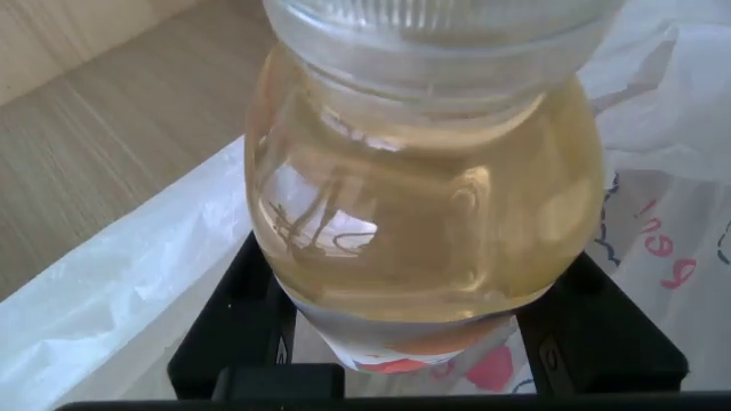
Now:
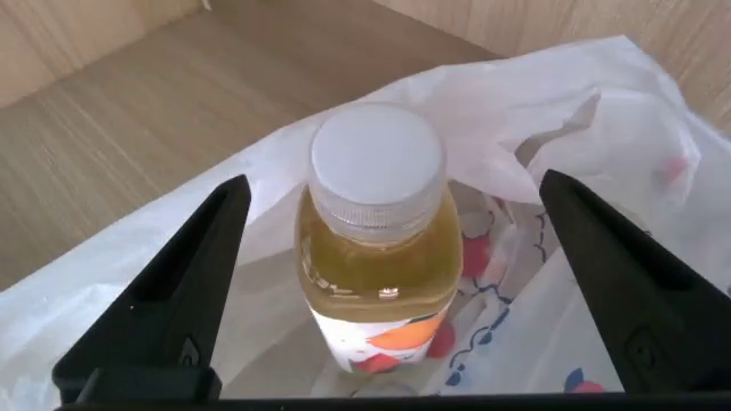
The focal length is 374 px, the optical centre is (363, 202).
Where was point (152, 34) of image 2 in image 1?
[163, 24]
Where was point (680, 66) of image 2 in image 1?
out of view
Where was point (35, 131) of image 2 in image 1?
[38, 128]
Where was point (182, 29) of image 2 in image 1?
[194, 17]
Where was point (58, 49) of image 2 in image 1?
[64, 40]
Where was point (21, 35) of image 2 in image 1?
[23, 26]
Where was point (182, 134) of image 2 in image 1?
[190, 128]
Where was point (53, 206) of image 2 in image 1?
[50, 208]
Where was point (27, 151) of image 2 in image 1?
[29, 149]
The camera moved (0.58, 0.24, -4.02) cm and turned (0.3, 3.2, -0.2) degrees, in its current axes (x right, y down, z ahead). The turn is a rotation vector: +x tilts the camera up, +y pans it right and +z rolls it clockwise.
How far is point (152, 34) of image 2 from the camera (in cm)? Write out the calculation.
Same point in image 1: (163, 24)
Lens distortion: small
With the camera's turn undone = (163, 24) rotated by (-0.3, -3.2, 0.2) degrees = (136, 20)
Disparity in x = 136 − 152 = -16 px
Pixels from centre = 136 − 363 = -227 px
Depth = (focal length × move right − pixels from centre × move ahead) ÷ disparity = (374 × 0.58 − (-227) × (-4.02)) ÷ (-16) = (216.92 − 912.54) ÷ (-16) = -695.62 ÷ (-16) = 43.5 cm
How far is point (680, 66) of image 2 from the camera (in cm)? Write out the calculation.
Same point in image 1: out of view, so can't triangulate
Estimated depth ≈ 27.8 cm
